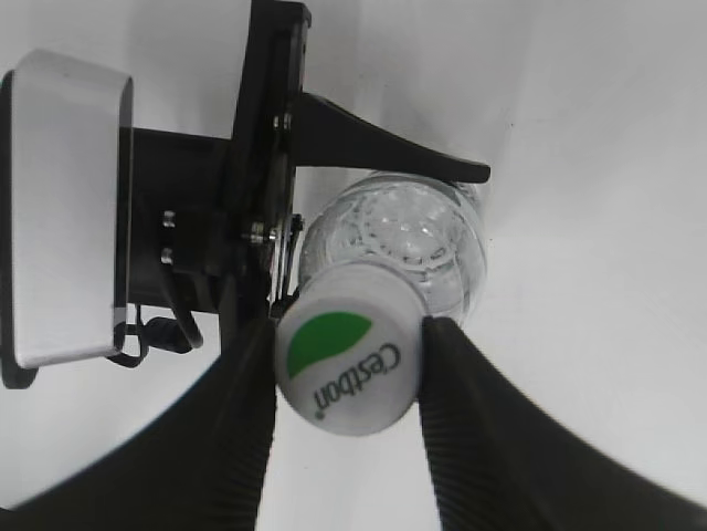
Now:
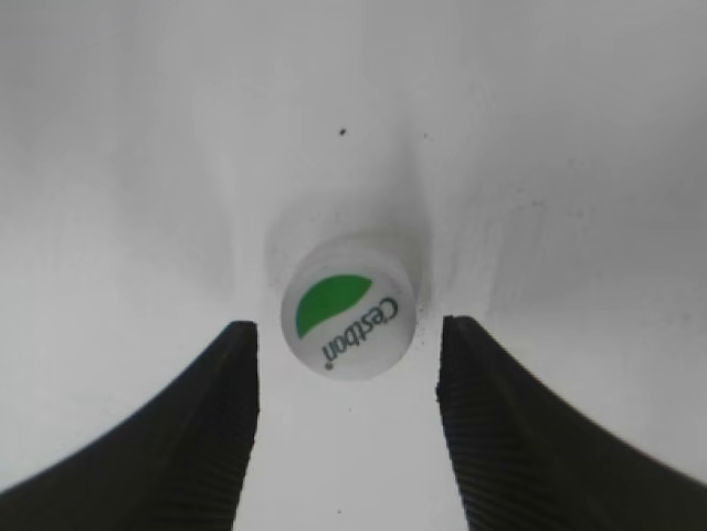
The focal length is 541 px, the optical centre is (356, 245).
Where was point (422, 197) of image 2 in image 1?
out of view
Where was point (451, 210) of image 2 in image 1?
out of view
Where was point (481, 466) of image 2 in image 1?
on the gripper
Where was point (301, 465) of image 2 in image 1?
out of view
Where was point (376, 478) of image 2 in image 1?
out of view
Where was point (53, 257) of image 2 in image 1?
[691, 222]
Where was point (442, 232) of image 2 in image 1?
out of view
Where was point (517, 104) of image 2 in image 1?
out of view
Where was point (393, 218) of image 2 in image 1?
out of view
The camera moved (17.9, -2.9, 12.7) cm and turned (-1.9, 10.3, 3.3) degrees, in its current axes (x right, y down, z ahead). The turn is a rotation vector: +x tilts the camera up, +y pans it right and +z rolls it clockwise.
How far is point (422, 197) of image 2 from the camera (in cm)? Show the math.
Same point in image 1: out of view, so can't triangulate
Estimated depth: about 12.6 cm
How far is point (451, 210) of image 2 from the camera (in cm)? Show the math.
Same point in image 1: out of view, so can't triangulate
Estimated depth: about 12.6 cm
